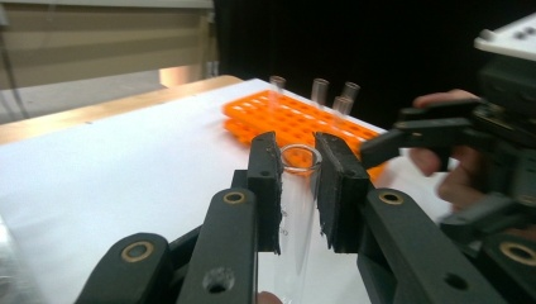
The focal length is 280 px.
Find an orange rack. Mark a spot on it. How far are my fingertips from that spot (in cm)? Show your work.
Where the fingertips would meet: at (292, 156), depth ≈ 11.2 cm
Orange rack: at (287, 117), depth ≈ 41.6 cm
Ahead = object depth − fingertip depth = 41.6 − 11.2 = 30.4 cm
Right of the fingertips ≈ 2.0 cm
Down from the fingertips ≈ -5.5 cm
Straight-line distance = √(ahead² + right² + down²) = √(30.4² + 2.0² + (-5.5)²) = 31.0 cm
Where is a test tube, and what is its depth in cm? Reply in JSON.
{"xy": [292, 227], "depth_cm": 9.4}
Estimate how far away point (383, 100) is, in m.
1.08
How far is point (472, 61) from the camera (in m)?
0.86
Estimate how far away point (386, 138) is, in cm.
22.5
